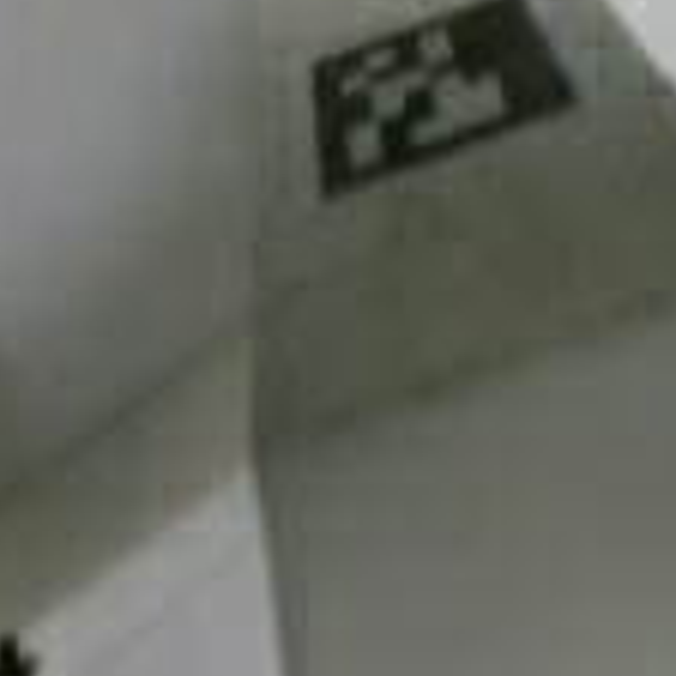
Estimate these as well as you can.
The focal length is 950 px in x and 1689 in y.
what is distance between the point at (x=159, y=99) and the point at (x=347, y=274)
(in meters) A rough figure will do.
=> approx 0.09 meters
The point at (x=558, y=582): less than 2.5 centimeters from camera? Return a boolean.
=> false
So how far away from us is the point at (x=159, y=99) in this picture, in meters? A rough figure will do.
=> Estimated at 0.15 meters.
